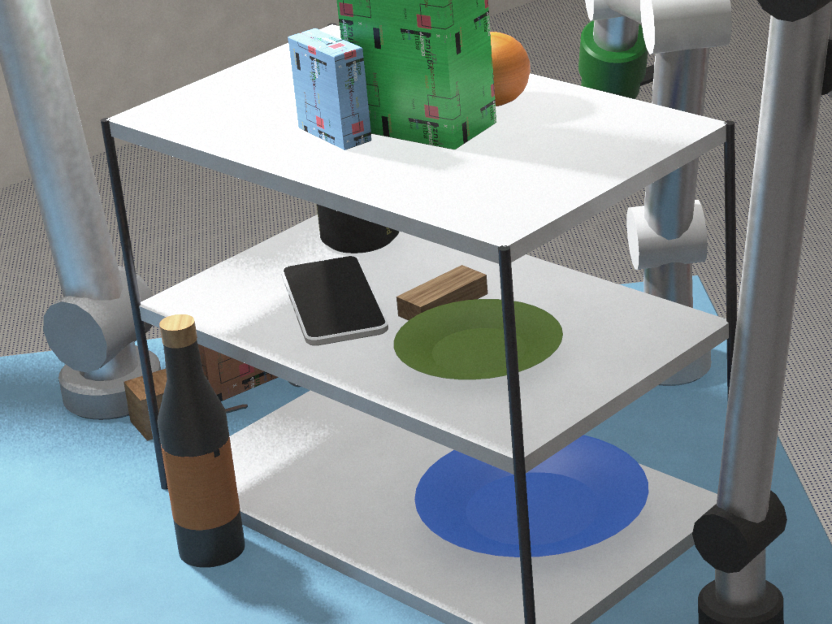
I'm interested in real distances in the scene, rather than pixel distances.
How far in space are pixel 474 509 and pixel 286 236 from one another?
0.33m

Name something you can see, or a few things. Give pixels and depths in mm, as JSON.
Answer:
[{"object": "phone", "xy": [334, 301], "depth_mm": 1808}, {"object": "bottle", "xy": [197, 453], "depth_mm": 1761}]

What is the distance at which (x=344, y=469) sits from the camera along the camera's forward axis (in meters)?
1.92

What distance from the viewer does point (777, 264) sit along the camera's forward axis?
1472 mm

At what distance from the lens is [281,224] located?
14.488 ft

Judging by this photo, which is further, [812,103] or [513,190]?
[513,190]

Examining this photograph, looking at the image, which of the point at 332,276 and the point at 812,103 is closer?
the point at 812,103

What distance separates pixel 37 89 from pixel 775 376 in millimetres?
792

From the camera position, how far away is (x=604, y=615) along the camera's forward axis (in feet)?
5.59

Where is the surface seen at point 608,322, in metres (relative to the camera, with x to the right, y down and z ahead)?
(0.165, 0.009, 1.746)

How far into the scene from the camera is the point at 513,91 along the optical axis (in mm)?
1697

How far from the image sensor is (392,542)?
1.80 meters

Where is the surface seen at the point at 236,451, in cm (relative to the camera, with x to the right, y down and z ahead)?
(-17.3, 13.4, 196.1)

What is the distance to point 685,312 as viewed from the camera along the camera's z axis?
175.2cm

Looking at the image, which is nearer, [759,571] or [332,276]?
[759,571]

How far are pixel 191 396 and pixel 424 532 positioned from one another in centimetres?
24.3

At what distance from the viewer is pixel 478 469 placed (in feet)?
6.15

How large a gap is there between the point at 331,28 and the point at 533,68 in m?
3.23
